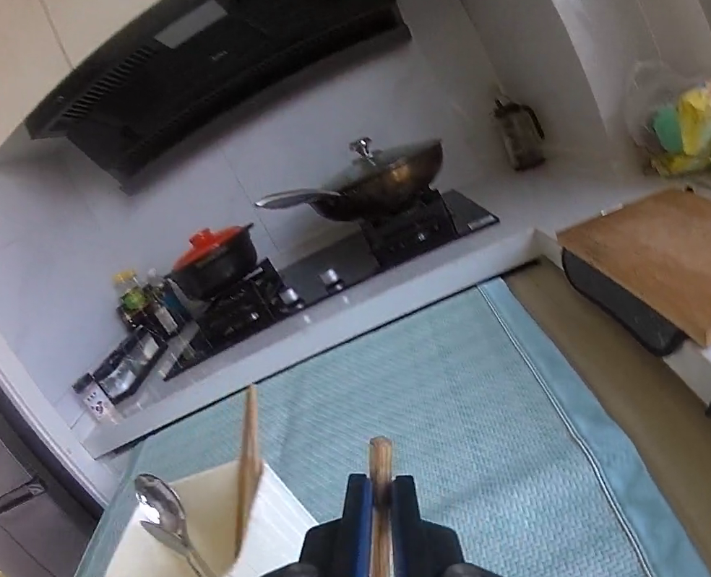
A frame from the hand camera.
depth at the spoons at 165,520 (millimeters) = 343
pixel 419,234 depth estimate (millimeters) = 905
the bin at 212,541 camera distance (millimeters) = 342
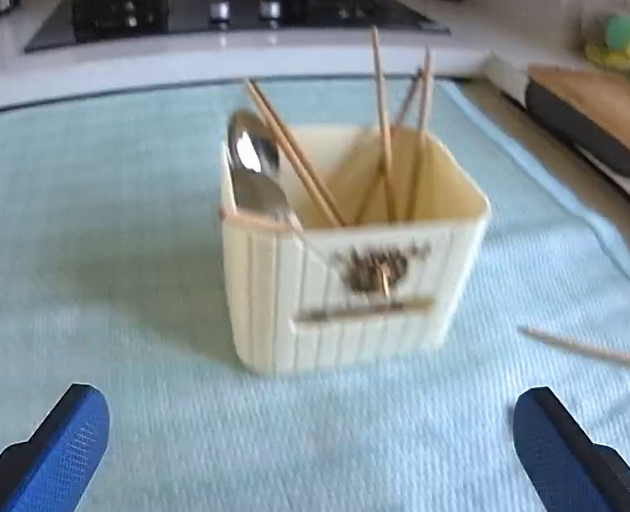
depth at the cream utensil holder at 354,272 (millimeters) = 299
the metal spoon at 255,165 depth estimate (millimeters) = 350
pixel 215,355 camera distance (millimeters) = 365
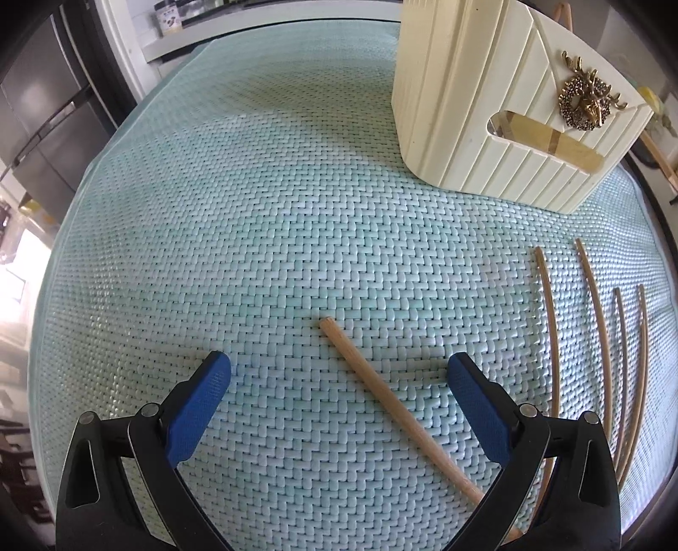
depth at the cream holder at 487,106 (millimeters) = 82
pixel 465,477 depth estimate (millimeters) = 87
pixel 222,205 camera distance (millimeters) = 147
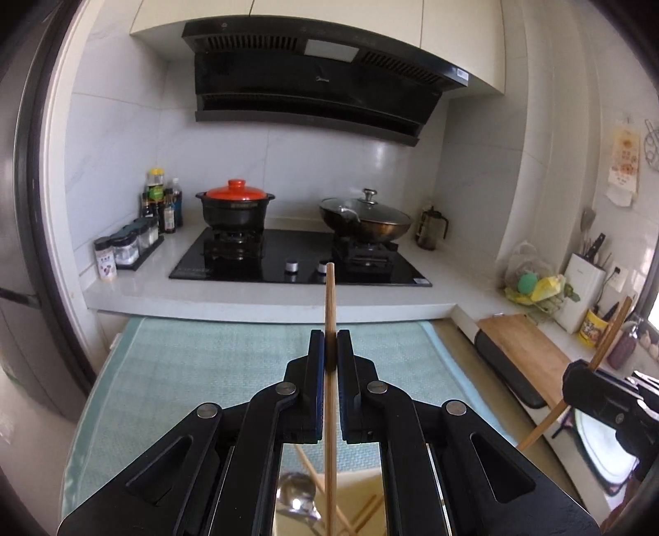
depth at pixel 521,309 (millimeters) = 667
the green mat at 185,370 depth estimate (millimeters) = 406
pixel 500,400 camera distance (millimeters) = 420
